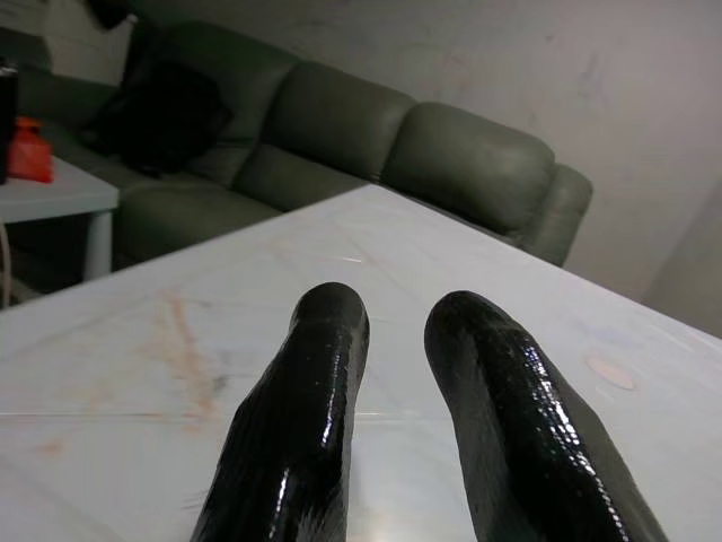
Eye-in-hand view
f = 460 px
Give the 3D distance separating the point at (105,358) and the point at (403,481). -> 168 mm
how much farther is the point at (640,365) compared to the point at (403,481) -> 278 mm
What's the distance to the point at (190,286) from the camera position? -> 331 mm
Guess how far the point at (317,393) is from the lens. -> 63 mm
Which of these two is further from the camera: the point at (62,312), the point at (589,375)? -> the point at (589,375)
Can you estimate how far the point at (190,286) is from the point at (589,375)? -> 369 mm
